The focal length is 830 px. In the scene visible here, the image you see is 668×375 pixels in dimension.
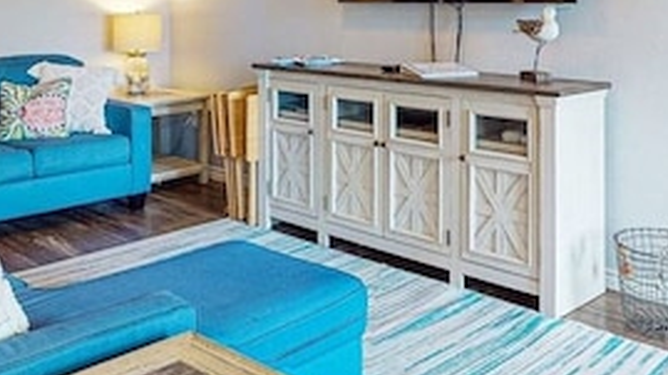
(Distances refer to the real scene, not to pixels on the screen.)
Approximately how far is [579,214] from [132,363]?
2452 millimetres

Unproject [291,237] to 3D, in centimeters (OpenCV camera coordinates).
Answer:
(-23, 25, 435)

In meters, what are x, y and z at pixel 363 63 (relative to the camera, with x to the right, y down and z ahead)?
(0.15, -0.65, 4.40)

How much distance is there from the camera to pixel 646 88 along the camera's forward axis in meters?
3.62

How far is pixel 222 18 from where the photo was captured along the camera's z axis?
5.20 meters

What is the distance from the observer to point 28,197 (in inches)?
159

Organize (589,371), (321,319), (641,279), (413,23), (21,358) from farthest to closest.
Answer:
1. (413,23)
2. (641,279)
3. (589,371)
4. (321,319)
5. (21,358)

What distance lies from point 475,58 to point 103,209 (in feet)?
7.12

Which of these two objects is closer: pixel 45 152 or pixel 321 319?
pixel 321 319

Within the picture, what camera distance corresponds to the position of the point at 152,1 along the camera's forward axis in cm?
545

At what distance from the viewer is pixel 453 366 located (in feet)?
9.73

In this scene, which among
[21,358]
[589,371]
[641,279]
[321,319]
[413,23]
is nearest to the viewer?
[21,358]

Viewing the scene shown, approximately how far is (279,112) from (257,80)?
50 centimetres

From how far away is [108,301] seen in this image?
1980 mm

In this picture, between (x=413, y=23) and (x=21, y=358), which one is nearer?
(x=21, y=358)

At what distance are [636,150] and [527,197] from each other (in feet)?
1.85

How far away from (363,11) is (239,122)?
0.88m

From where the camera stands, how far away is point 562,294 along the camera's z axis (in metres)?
3.48

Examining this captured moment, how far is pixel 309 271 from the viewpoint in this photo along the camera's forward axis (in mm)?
2395

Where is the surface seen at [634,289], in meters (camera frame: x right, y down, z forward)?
(1.11, 0.37, 3.53)

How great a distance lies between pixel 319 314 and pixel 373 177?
5.78 feet

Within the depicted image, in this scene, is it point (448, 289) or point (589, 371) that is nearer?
point (589, 371)

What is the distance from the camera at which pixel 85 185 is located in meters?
4.29
